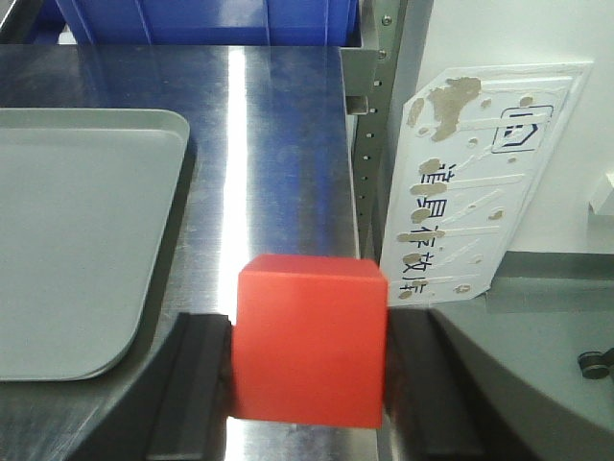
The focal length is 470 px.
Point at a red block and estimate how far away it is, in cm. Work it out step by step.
Location: (310, 331)
Edge pixels: (233, 336), (384, 344)
Apparent span = sqrt((384 - 233)**2 + (344 - 336)**2) = 151 px
Physical span ~ 3.3 cm
Distance = focal length * physical span / apparent span = 470 * 3.3 / 151 = 10.3 cm
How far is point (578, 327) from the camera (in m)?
1.18
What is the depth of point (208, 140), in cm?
42.2
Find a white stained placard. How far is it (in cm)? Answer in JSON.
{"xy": [483, 127], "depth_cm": 85.3}
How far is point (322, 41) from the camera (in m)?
0.55
